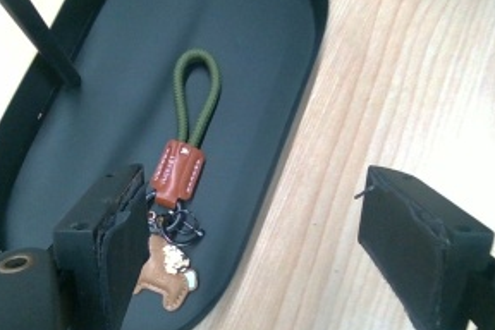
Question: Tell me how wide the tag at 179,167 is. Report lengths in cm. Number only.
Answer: 2.5

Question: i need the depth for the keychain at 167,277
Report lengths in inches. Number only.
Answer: 8.8

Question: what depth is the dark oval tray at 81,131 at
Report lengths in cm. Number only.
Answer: 24.2

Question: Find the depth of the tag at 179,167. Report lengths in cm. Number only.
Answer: 22.9

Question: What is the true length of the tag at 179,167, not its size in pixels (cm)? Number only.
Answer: 4.0

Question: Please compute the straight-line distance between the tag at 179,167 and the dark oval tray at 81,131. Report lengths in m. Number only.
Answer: 0.071

